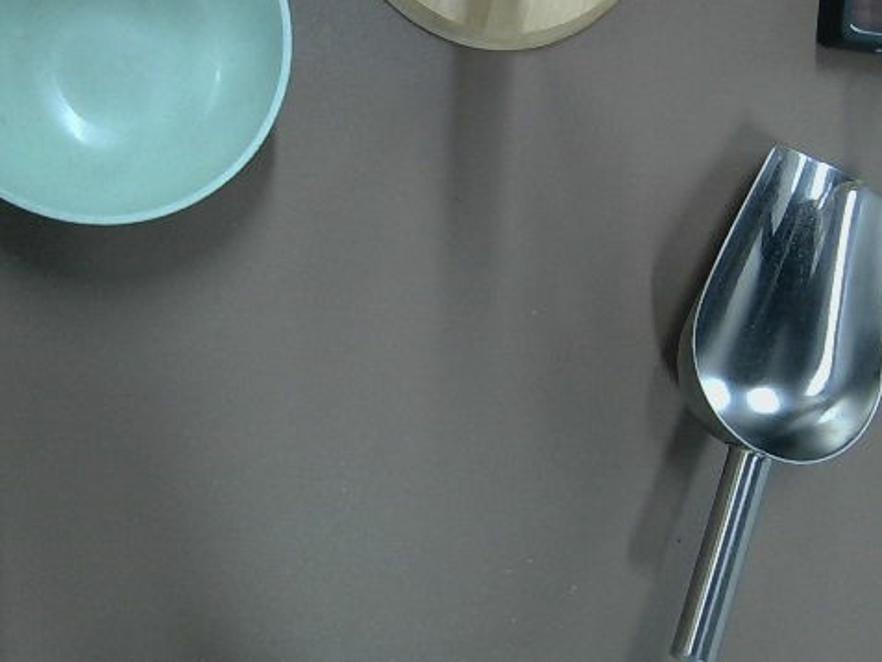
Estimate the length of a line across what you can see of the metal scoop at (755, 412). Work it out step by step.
Physical span: about 7.9 cm
Opposite edges: (679, 377), (839, 452)
Apparent span = sqrt((839 - 679)^2 + (452 - 377)^2) = 177 px
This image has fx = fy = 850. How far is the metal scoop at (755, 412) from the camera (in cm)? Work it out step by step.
Depth = focal length * physical span / apparent span = 850 * 7.9 / 177 = 37.9 cm
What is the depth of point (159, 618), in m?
0.373
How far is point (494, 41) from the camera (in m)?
0.378
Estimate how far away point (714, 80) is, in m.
0.402
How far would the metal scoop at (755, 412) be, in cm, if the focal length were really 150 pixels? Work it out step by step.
Depth = focal length * physical span / apparent span = 150 * 7.9 / 177 = 6.7 cm
